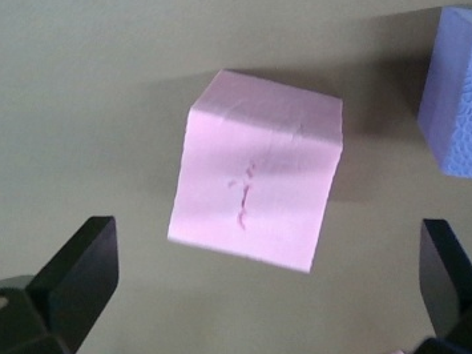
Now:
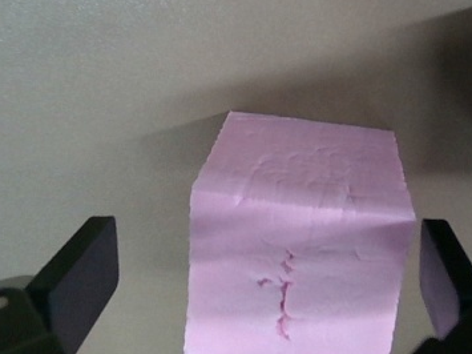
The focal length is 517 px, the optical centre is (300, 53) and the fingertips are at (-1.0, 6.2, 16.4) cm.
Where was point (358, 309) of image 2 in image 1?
[296, 210]
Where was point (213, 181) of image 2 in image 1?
[206, 107]
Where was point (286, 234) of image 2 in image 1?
[252, 148]
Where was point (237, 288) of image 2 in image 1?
[212, 186]
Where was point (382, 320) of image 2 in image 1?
[312, 219]
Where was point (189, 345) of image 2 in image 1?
[173, 226]
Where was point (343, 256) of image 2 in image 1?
[290, 169]
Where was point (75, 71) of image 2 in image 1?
[106, 25]
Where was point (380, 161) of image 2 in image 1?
[327, 114]
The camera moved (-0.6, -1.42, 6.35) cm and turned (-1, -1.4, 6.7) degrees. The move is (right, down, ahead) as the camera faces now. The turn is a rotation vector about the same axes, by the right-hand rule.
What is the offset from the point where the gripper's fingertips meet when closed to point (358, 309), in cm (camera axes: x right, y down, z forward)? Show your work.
Same point in image 1: (296, 210)
Lens distortion: small
Corrected for the turn = (296, 210) rotated by (1, 1.4, -6.7) degrees = (326, 199)
Disparity in y = 199 - 309 = -110 px
Pixels from centre = 199 - 53 = 146 px
Depth = (focal length * move down - pixels from centre * move ahead) / disparity = (517 * (-1.42) - 146 * 6.35) / (-110) = (-734.14 - 927.1) / (-110) = -1661.24 / (-110) = 15.1 cm
Right of the camera = (x - centre x) * depth / focal length = (358 - 300) * 15.1 / 517 = 1.7 cm
Down from the camera = (y - centre y) * depth / focal length = (309 - 53) * 15.1 / 517 = 7.5 cm
From the fingertips = (right, down, depth) - fingertips = (1.7, 7.5, 15.1) - (-1.0, 6.2, 16.4) = (2.7, 1.3, -1.3) cm
Would closing now pinch that exact spot? maybe
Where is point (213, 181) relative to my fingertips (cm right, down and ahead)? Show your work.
Same point in image 1: (206, 107)
Lens distortion: small
Corrected for the turn = (206, 107) rotated by (1, 1.4, -6.7) degrees = (225, 108)
Disparity in y = 108 - 181 = -73 px
Pixels from centre = 108 - 53 = 55 px
Depth = (focal length * move down - pixels from centre * move ahead) / disparity = (517 * (-1.42) - 55 * 6.35) / (-73) = (-734.14 - 349.25) / (-73) = -1083.39 / (-73) = 14.8 cm
Right of the camera = (x - centre x) * depth / focal length = (213 - 300) * 14.8 / 517 = -2.5 cm
Down from the camera = (y - centre y) * depth / focal length = (181 - 53) * 14.8 / 517 = 3.7 cm
From the fingertips = (right, down, depth) - fingertips = (-2.5, 3.7, 14.8) - (-1.0, 6.2, 16.4) = (-1.5, -2.5, -1.6) cm
Would closing now pinch that exact spot? no
